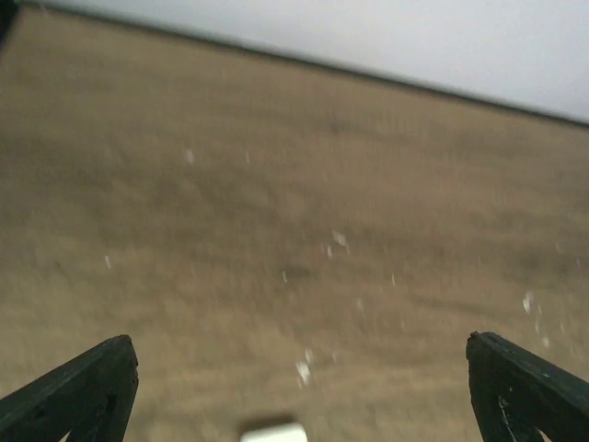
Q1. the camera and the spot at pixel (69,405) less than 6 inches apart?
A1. Yes

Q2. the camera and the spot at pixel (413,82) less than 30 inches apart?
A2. Yes

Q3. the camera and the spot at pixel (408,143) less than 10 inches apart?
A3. No

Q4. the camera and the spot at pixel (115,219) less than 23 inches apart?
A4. Yes

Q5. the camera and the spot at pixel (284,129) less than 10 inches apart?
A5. No

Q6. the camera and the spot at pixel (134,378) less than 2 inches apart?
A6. No

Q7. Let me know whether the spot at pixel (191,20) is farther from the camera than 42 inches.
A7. No

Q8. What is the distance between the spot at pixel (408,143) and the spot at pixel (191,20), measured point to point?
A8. 12.7 inches

